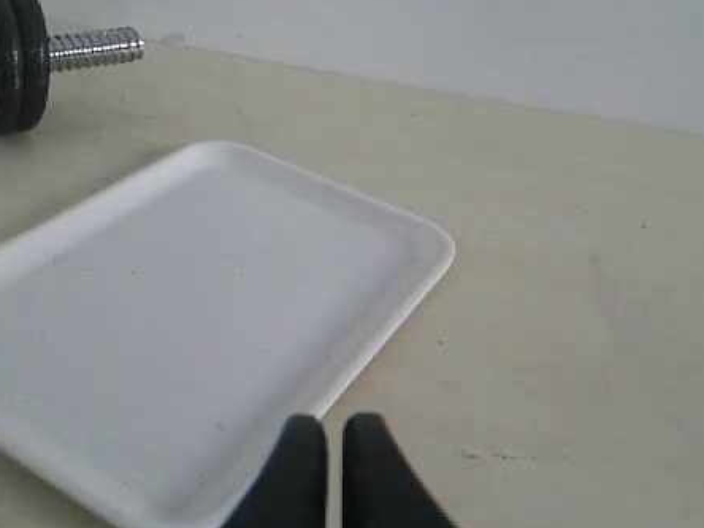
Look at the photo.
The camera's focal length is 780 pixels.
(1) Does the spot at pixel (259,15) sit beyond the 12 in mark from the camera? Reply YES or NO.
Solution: YES
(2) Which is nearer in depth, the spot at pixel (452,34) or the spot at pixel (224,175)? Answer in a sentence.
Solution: I'd say the spot at pixel (224,175).
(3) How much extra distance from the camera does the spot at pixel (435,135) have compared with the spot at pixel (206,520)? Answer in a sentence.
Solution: That's about 12.3 in.
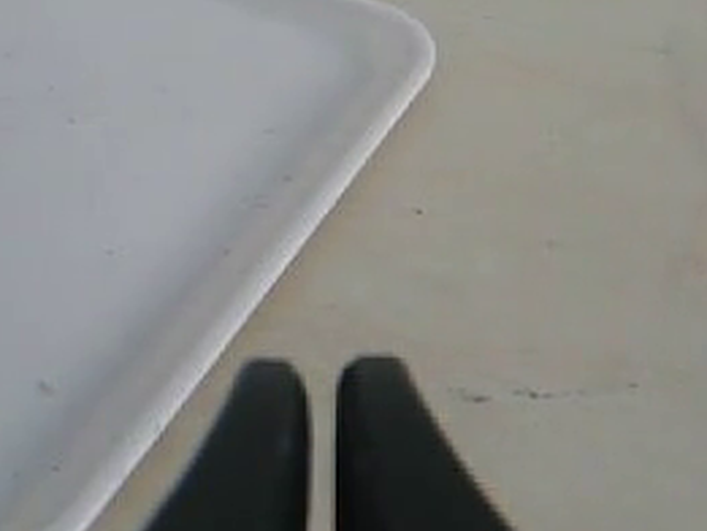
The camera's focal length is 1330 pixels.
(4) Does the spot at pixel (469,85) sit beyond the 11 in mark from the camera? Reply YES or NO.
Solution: YES
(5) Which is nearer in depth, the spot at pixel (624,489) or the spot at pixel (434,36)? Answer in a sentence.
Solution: I'd say the spot at pixel (624,489).
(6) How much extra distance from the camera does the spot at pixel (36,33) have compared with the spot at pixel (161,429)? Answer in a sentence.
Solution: That's about 5.0 in.
